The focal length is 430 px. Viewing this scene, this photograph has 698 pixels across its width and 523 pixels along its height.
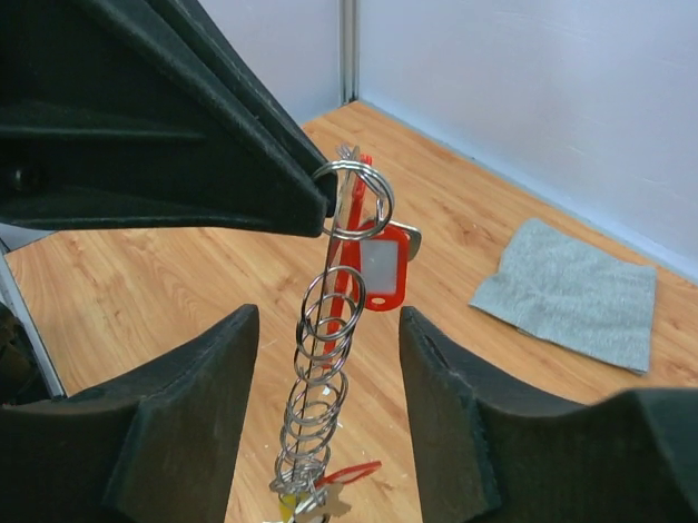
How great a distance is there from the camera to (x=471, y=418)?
6.8 centimetres

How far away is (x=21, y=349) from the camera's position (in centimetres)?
48.7

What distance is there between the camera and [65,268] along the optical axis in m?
0.612

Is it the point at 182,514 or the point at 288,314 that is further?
the point at 288,314

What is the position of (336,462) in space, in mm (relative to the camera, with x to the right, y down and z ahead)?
(-12, 202, 435)

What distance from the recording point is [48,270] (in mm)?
609

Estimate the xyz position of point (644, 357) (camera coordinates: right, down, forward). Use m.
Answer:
(0.341, 0.111, 0.498)

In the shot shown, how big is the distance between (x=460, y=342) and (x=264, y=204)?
46.3 cm

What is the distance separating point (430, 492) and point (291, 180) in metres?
0.079

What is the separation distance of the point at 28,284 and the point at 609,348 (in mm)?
759

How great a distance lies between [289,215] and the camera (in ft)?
0.359

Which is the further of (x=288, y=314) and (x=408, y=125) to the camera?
(x=408, y=125)

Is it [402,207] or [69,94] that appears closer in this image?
[69,94]

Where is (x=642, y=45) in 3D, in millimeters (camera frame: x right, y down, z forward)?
(362, -266, 529)

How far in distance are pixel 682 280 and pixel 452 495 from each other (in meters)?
0.678

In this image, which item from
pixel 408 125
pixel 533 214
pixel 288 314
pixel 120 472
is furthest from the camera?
pixel 408 125

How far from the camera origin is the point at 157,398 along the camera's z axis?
2.82 inches

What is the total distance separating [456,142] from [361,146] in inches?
7.14

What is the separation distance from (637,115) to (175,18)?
0.654 metres

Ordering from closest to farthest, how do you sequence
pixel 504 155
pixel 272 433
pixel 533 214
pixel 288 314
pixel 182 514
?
pixel 182 514 < pixel 272 433 < pixel 288 314 < pixel 533 214 < pixel 504 155

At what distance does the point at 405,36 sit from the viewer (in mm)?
793

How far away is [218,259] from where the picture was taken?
62.2 cm

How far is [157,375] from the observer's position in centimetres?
8.5
